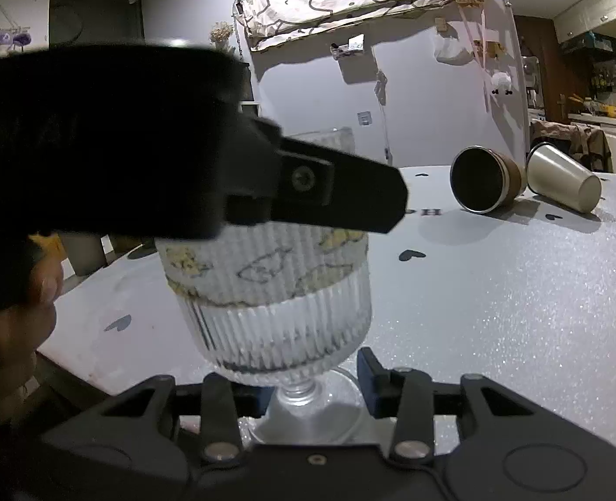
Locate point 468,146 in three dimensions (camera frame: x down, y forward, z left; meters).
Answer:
(-0.427, 1.136, -0.631)

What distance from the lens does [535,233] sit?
28.3 cm

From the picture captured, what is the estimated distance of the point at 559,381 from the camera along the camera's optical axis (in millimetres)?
118

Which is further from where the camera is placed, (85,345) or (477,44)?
(477,44)

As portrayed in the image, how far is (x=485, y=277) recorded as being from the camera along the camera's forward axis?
0.741 feet

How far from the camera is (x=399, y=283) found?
0.24 meters

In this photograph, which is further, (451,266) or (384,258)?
(384,258)

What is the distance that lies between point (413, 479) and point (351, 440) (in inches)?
2.98

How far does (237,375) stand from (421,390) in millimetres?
52

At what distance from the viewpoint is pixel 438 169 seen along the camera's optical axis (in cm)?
63.7

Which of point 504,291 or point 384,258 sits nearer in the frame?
point 504,291

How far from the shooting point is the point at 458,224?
1.109 feet

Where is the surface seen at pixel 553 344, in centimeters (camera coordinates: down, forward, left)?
(5.1, 14.2, -14.1)

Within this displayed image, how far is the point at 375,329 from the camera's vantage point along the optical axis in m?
0.20

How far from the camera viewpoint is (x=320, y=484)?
4.5 centimetres

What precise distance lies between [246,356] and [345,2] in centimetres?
140.2

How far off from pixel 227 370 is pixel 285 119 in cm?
143.7

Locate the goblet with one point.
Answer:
(269, 297)
